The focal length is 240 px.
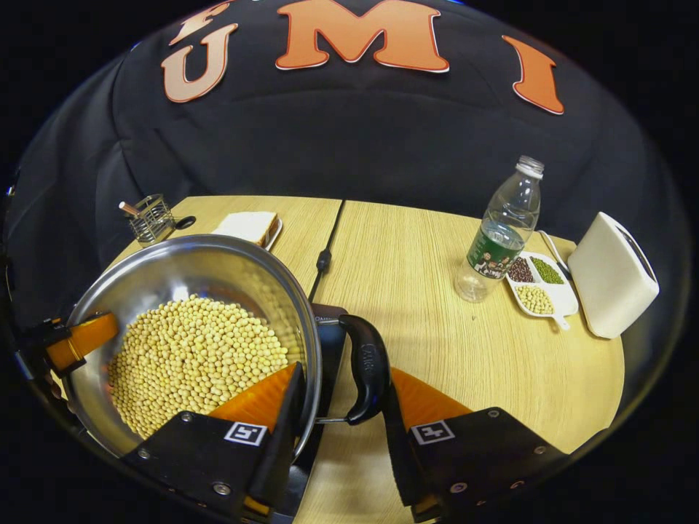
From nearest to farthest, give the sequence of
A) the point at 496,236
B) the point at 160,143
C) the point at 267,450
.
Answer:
the point at 267,450
the point at 496,236
the point at 160,143

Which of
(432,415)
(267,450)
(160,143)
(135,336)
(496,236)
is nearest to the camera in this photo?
(267,450)

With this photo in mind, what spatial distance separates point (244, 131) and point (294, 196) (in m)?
0.261

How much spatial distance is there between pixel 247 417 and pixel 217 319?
159 mm

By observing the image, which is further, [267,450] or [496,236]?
[496,236]

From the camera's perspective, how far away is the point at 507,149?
0.432 meters

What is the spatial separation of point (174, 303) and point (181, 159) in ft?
1.689

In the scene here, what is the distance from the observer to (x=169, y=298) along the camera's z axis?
208 millimetres

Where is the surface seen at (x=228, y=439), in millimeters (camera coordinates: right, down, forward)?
(-41, 69, 52)

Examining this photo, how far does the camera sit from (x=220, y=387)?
15.2 centimetres

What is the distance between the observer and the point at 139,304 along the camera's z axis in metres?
0.187

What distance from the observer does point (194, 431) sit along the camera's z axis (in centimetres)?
5.1

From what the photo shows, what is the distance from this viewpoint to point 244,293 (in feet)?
0.683

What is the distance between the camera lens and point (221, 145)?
49.3cm

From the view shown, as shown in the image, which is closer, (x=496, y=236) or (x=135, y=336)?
(x=135, y=336)

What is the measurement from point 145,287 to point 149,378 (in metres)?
0.113

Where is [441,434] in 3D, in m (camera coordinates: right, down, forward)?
(0.035, 0.068, 0.059)

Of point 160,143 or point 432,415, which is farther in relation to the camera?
point 160,143

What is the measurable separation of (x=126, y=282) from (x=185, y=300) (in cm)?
7.8

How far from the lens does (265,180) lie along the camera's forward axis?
61.0 centimetres

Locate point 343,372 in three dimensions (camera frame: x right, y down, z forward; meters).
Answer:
(-0.005, 0.132, 0.229)

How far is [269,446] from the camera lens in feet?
0.185

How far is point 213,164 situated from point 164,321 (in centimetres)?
52.2
